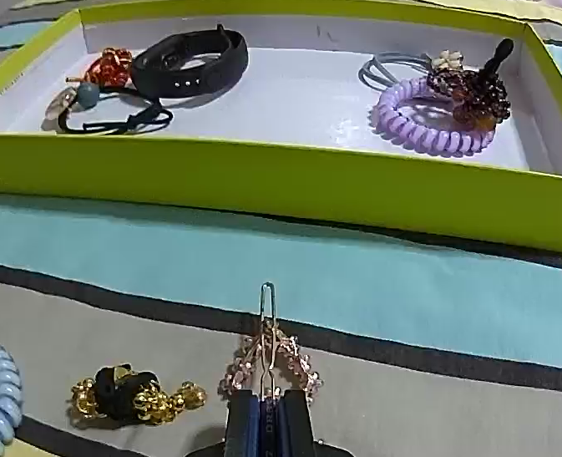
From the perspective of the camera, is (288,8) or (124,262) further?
(288,8)

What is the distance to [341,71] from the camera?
0.264 meters

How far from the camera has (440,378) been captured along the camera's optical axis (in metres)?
0.136

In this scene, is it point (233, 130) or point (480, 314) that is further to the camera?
point (233, 130)

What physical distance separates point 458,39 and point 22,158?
0.230m

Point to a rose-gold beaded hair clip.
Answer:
(270, 364)

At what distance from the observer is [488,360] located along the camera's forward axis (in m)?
0.139

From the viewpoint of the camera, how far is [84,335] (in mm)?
152

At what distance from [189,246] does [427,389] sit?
9.3cm

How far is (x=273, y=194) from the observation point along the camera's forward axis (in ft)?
0.576

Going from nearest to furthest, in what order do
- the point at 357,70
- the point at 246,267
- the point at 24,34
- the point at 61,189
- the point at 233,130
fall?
the point at 246,267 → the point at 61,189 → the point at 233,130 → the point at 357,70 → the point at 24,34

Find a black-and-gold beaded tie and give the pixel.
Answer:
(132, 395)

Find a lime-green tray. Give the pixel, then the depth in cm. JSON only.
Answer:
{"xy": [265, 185], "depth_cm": 17.3}

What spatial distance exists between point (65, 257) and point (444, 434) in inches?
5.53

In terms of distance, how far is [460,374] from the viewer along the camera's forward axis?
13.6 centimetres

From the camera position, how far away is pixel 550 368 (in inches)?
5.33

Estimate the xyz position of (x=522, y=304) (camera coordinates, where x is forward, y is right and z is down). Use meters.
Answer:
(0.153, 0.079, 0.023)

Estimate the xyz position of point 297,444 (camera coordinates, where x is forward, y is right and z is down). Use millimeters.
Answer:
(91, 3, 40)

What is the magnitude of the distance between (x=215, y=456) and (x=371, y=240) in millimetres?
104

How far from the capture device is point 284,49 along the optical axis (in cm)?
28.7
